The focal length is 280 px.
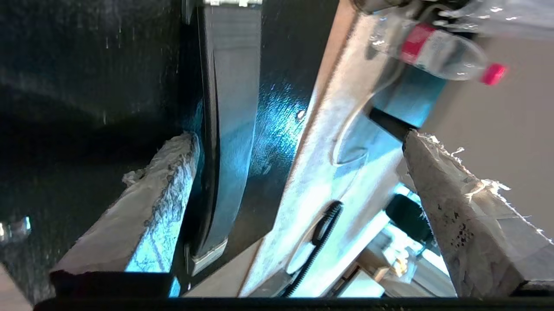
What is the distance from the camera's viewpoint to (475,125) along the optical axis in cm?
52.7

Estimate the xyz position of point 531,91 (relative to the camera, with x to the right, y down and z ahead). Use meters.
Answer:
(0.422, -0.108, 0.464)

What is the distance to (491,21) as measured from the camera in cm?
31.9

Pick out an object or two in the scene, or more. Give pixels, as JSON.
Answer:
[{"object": "handle", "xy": [229, 130]}]

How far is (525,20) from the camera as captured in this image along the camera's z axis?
1.004 ft

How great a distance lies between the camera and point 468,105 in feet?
1.726

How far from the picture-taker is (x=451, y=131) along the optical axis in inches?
21.97

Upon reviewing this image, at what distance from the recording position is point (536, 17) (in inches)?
11.75

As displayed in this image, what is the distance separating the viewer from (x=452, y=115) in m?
0.549

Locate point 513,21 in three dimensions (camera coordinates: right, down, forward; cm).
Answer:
(26.3, -15.1, 31.1)

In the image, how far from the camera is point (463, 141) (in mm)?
548
